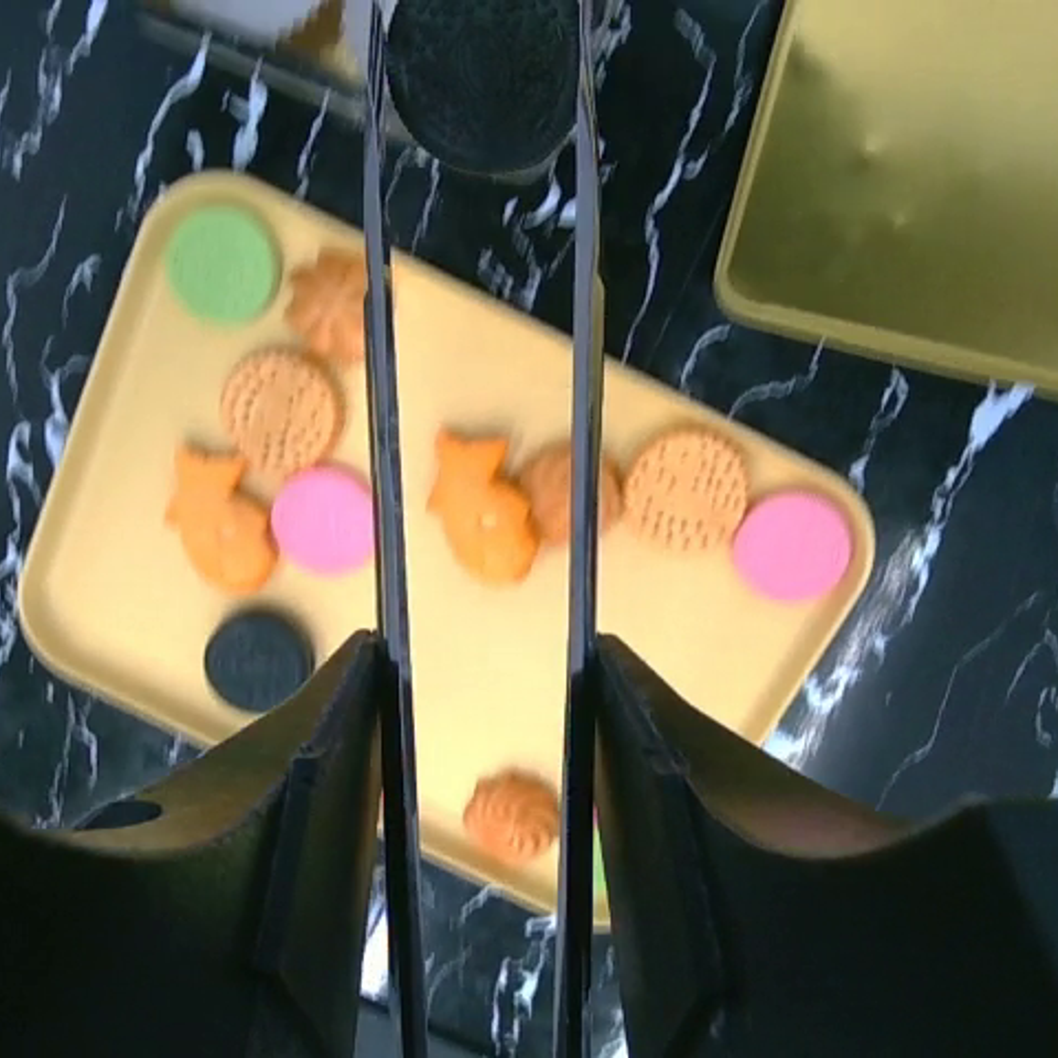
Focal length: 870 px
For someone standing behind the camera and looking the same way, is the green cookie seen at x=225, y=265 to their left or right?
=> left
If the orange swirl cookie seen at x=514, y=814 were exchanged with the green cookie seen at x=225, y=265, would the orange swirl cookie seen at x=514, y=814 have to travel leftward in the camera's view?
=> yes
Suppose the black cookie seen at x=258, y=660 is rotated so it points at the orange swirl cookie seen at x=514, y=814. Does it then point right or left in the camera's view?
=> right
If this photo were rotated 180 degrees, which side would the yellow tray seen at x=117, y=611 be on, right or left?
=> right
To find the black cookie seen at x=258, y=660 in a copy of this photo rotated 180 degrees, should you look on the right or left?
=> right
